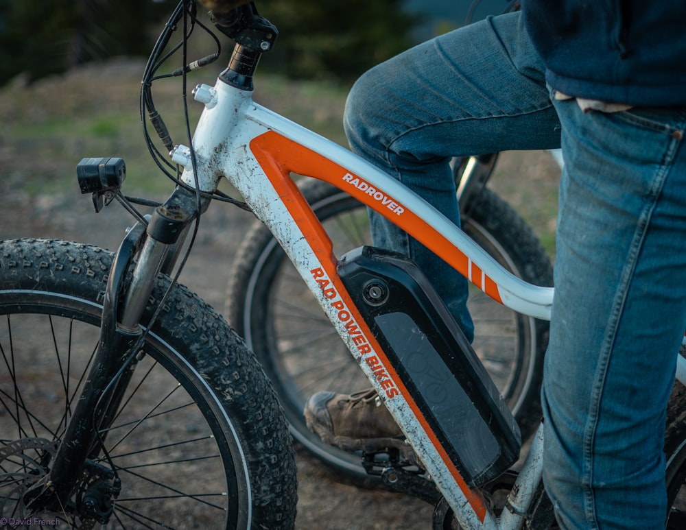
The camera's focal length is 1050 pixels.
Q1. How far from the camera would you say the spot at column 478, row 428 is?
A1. 152 centimetres

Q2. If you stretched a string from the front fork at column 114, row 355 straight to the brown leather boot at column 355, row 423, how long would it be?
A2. 41 centimetres

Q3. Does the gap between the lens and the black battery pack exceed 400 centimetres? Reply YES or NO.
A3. NO

